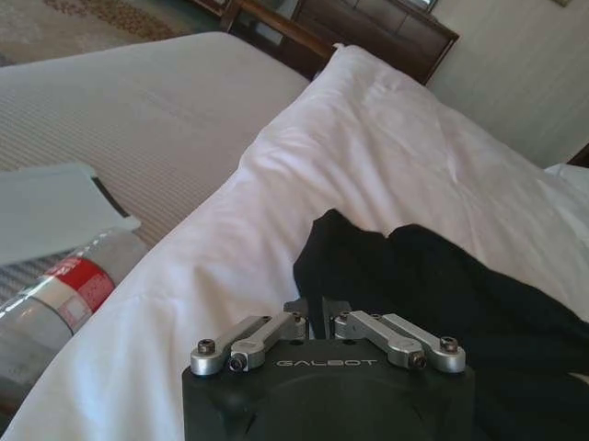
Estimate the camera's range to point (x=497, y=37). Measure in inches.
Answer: It's 113.3 inches away.
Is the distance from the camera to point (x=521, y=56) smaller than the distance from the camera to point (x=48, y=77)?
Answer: No.
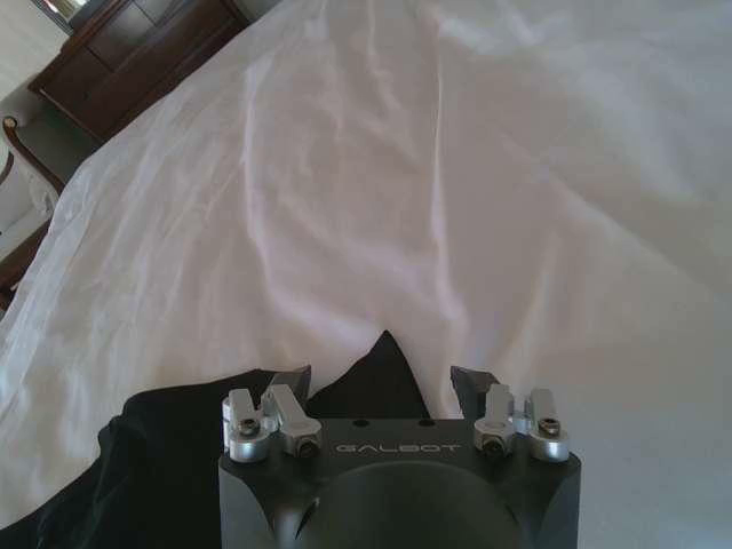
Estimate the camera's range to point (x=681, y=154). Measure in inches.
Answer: It's 9.5 inches away.
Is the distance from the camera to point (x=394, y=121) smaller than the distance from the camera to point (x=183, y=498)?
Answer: No.
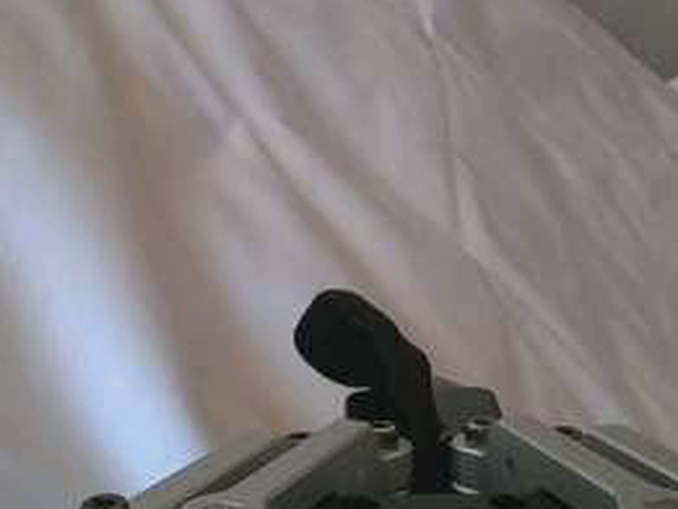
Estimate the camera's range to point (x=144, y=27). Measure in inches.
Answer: It's 15.6 inches away.
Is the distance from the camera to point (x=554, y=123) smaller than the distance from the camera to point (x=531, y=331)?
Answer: No.
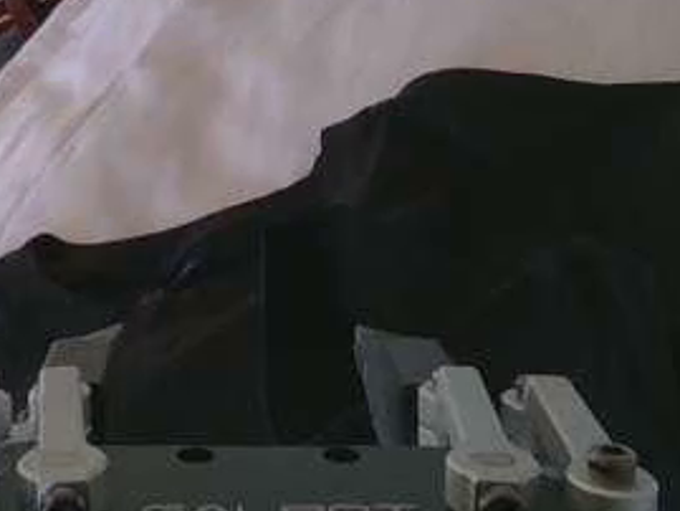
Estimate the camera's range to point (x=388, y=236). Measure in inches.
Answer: It's 14.0 inches away.
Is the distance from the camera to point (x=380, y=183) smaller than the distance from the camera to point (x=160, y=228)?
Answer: Yes.
